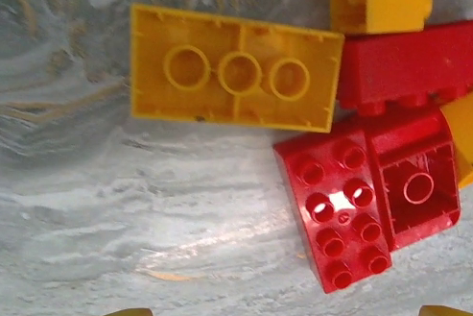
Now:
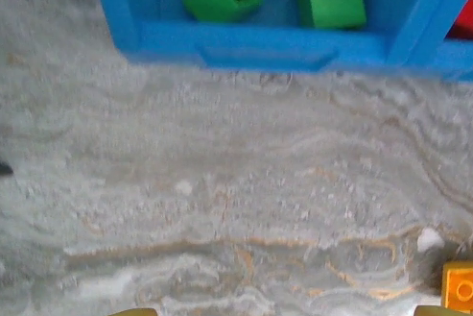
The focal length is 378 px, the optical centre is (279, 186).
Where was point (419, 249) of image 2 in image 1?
[94, 0]
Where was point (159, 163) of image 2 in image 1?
out of view
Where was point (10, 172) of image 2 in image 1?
out of view
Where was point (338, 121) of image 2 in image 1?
out of view
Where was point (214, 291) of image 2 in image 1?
out of view
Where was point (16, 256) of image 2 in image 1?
out of view
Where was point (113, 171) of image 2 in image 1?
out of view
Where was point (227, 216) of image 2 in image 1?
out of view
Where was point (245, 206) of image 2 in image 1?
out of view
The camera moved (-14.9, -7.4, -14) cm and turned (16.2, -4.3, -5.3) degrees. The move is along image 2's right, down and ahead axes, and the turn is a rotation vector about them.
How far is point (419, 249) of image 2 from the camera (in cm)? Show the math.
Match in image 1: (94, 0)
Lens distortion: small
Corrected for the turn = (94, 0) rotated by (-16.2, 4.3, 5.3) degrees = (154, 110)
Parallax in x = 154 - 419 = -265 px
Pixels from centre = 154 - 279 = -125 px
Depth = (focal length * move right - pixels from centre * move ahead) / parallax = (378 * (-14.9) - (-125) * (-14)) / (-265) = (-5632.2 - 1750) / (-265) = -7382.2 / (-265) = 27.9 cm
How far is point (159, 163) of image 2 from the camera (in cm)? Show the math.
Match in image 1: out of view, so can't triangulate
Depth ~ 24.5 cm
